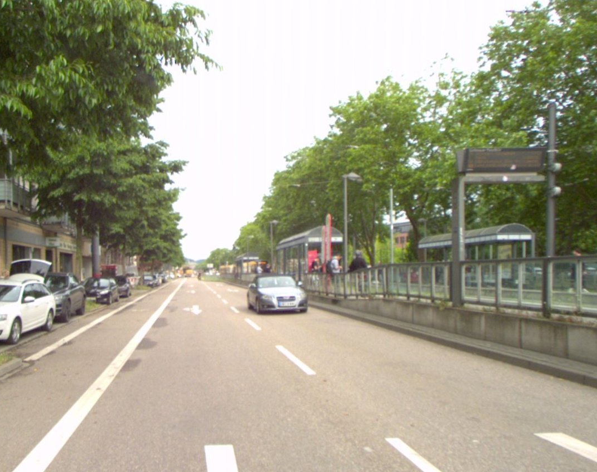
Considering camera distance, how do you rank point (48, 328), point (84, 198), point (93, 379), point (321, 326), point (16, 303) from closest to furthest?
point (93, 379)
point (16, 303)
point (48, 328)
point (321, 326)
point (84, 198)

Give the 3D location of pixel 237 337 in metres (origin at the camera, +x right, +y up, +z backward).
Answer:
(-1.66, -2.55, -12.61)

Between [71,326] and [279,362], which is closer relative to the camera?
[279,362]

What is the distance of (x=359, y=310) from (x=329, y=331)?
3.10m

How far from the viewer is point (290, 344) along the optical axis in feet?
37.4

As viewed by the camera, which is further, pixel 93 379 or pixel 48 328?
pixel 48 328

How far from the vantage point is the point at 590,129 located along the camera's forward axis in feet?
114

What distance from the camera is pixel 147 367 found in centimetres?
866

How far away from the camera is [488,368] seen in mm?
8662

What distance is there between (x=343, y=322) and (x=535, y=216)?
106 feet

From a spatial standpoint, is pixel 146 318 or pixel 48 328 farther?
pixel 146 318

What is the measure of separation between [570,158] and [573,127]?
2.55 meters

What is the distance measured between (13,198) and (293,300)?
12.6 meters

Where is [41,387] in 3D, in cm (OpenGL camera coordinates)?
(-400, -232, -702)

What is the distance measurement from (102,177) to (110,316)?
6.07 metres

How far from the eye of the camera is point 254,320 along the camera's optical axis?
16678 mm

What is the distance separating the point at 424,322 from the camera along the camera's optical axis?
12.2 meters

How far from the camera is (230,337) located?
41.4ft

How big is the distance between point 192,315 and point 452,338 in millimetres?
10684

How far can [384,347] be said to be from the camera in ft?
35.8

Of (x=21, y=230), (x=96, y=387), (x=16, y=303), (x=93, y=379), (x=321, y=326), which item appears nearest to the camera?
(x=96, y=387)

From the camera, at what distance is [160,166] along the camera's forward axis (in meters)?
24.0

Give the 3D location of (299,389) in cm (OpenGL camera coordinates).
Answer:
(-6, -215, -708)
